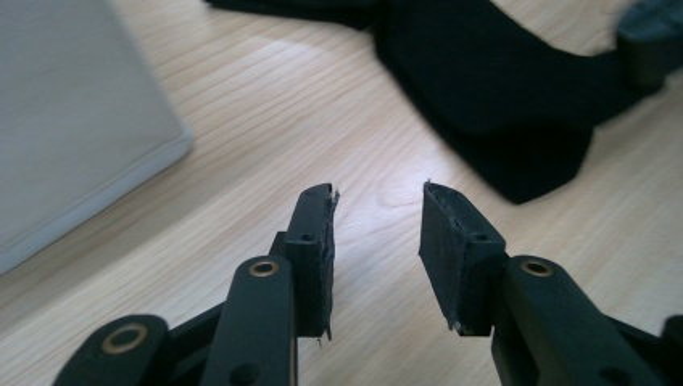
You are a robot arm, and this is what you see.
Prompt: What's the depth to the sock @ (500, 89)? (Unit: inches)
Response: 7.0

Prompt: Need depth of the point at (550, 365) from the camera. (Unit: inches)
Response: 2.0

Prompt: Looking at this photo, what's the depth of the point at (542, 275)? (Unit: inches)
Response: 2.6

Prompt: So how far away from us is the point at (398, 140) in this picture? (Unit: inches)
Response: 6.4

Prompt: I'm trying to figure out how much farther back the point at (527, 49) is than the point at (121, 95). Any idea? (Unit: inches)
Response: 3.1

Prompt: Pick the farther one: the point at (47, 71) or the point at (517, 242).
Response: point at (517, 242)

